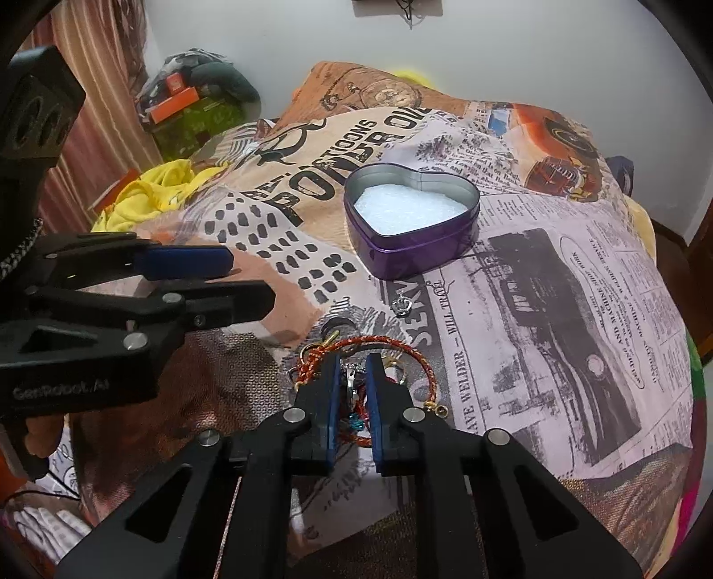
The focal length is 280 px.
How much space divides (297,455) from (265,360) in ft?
0.226

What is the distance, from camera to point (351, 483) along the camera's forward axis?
0.303 ft

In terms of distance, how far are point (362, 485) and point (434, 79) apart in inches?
57.71

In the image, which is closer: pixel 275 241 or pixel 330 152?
pixel 275 241

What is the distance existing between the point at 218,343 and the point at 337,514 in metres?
0.095

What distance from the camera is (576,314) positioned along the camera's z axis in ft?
0.415

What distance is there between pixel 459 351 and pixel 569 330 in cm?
7.4

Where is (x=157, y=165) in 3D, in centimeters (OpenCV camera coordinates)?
(-123.2, -83.6, 132.1)

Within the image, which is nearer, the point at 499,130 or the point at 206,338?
the point at 206,338

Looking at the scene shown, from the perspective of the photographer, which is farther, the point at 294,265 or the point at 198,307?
the point at 294,265

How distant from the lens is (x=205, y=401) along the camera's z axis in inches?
4.17

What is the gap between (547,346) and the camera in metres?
0.118

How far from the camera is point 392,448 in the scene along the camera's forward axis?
6.8 cm

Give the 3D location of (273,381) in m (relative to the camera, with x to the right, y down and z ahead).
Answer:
(-0.035, 0.042, 0.123)

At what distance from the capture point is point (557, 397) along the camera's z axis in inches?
3.85

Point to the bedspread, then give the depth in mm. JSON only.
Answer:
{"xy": [556, 289], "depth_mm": 141}

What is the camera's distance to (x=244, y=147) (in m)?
0.838

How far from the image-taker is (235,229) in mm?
189

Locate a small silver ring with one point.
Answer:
(403,306)
